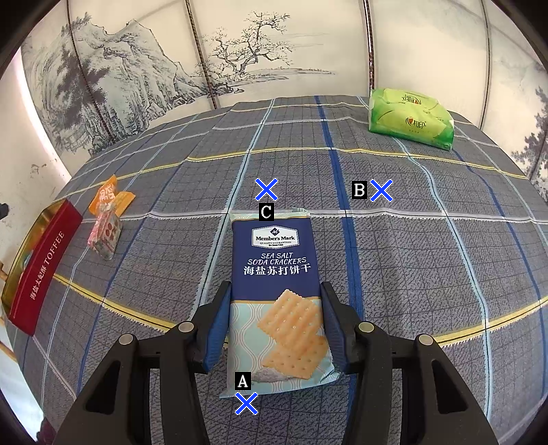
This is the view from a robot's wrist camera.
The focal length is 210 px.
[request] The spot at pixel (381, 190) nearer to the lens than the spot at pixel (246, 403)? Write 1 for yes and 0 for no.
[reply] 0
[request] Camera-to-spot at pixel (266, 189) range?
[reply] about 20.3 cm
